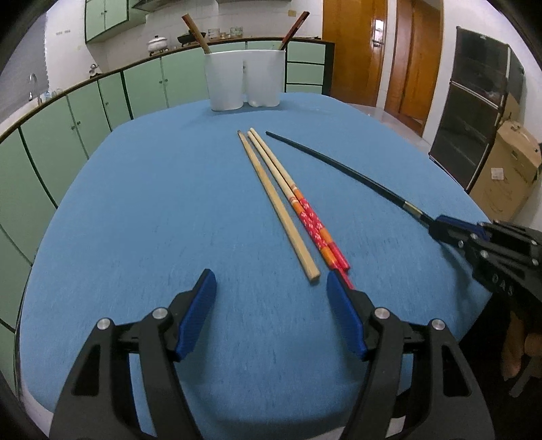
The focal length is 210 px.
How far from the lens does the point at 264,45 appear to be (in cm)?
140.5

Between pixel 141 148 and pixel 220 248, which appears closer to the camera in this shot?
pixel 220 248

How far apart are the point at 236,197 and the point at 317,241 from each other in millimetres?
79

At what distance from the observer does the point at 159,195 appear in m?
0.181

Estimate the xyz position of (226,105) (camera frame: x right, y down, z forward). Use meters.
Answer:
(-0.090, -0.229, 0.357)

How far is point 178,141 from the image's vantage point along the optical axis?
26.4 cm

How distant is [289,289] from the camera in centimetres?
12.0

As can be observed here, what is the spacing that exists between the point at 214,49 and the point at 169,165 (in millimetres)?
1959

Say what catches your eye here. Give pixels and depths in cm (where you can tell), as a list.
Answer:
- dark oven cabinet (474,111)
- white two-compartment holder (244,80): 33.3 cm
- blue cloth-covered table (152,209): 16.6 cm
- plain wooden chopstick (278,206): 16.1 cm
- cardboard box (508,172)
- black chopstick (345,169): 20.5 cm

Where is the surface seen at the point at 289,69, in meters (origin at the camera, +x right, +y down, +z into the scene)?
(0.164, -1.470, 1.605)

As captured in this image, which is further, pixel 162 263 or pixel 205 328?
pixel 162 263

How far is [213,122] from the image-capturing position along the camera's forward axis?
310mm

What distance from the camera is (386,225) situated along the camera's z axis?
0.509 feet

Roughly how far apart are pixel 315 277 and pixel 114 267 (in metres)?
0.148

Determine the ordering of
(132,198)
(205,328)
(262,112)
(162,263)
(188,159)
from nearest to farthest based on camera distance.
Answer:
(205,328), (162,263), (132,198), (188,159), (262,112)

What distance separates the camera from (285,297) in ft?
0.380

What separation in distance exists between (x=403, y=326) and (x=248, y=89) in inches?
16.89

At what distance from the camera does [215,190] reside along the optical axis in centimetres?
18.4
